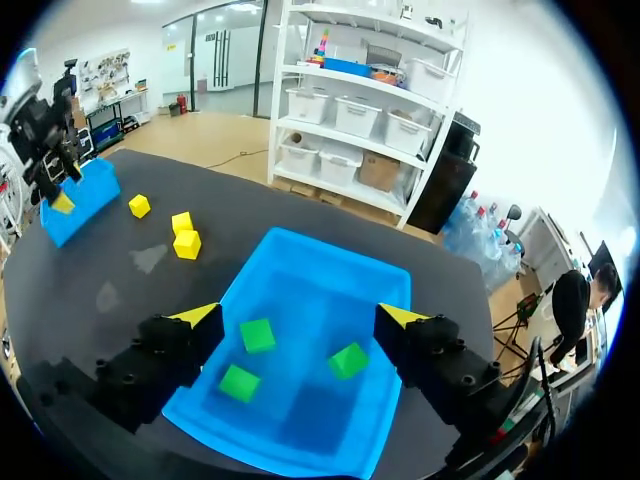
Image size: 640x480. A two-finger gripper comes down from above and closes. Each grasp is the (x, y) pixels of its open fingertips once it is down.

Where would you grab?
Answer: [[218, 372], [266, 396]]

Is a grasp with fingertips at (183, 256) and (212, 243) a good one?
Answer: No

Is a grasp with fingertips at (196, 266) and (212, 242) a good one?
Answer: No

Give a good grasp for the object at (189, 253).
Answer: [[187, 262], [201, 236]]

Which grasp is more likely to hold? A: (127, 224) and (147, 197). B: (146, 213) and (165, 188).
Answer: A

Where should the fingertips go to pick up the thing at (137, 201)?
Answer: [[133, 224], [148, 198]]

